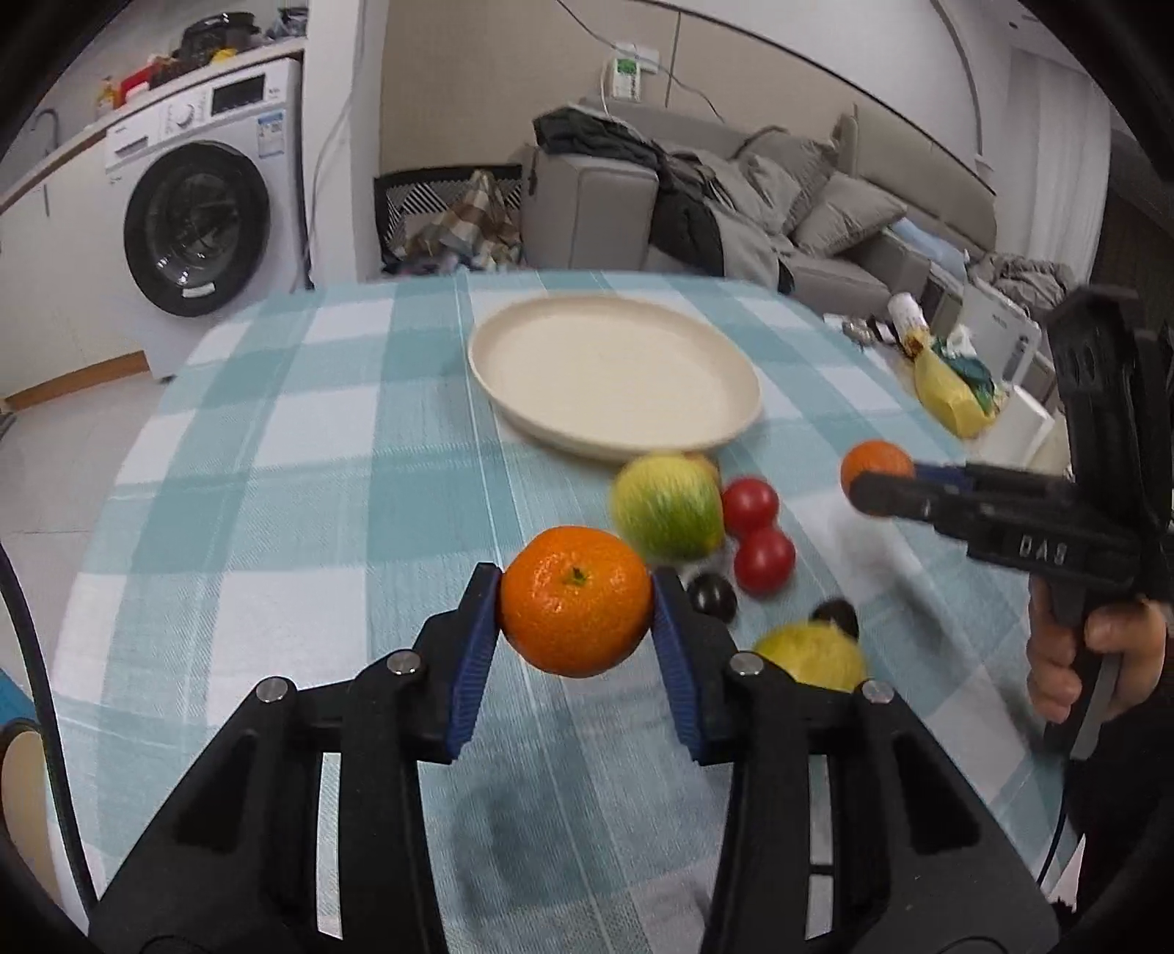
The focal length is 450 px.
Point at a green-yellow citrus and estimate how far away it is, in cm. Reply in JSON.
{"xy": [666, 507], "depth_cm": 21.5}
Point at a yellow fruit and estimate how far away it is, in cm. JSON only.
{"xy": [811, 654], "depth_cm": 15.7}
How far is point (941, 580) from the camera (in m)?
0.241
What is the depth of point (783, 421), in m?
0.366
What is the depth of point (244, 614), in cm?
18.4
